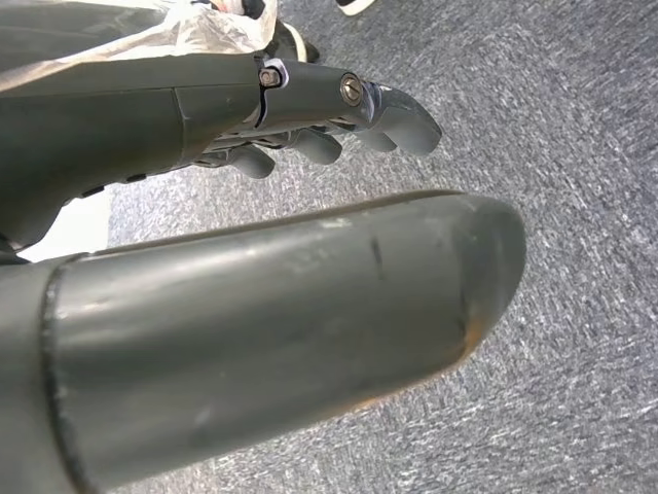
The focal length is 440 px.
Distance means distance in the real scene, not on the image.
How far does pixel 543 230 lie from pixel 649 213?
0.123 meters

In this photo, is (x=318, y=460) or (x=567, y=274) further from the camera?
(x=318, y=460)

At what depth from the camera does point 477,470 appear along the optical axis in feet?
2.027

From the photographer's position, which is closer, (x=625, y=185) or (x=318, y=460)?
(x=625, y=185)

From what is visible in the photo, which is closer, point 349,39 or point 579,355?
point 579,355

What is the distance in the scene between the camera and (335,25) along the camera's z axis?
101.8 centimetres

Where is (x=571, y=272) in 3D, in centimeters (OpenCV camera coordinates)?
(32.1, 3.4, 59.1)

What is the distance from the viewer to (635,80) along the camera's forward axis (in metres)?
0.589

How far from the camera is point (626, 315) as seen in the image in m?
0.540

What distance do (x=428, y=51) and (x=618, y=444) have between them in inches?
27.07

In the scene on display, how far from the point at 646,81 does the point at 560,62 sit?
121mm

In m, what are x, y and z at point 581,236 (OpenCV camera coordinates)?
(0.334, -0.014, 0.591)

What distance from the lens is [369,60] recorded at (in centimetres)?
92.5

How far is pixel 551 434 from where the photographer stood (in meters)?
0.568

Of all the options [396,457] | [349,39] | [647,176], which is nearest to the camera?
[647,176]

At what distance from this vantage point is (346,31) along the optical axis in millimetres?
989

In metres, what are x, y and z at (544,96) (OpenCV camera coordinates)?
(0.321, -0.225, 0.666)

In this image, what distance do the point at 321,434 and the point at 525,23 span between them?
77.7 centimetres

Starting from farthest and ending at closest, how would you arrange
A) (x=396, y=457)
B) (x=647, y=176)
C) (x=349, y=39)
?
(x=349, y=39) → (x=396, y=457) → (x=647, y=176)

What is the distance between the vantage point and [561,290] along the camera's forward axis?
59.4 centimetres

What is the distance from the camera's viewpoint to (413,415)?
0.699 m

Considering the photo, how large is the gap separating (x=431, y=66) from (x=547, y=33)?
0.198 metres

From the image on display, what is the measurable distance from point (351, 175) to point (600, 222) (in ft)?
1.470
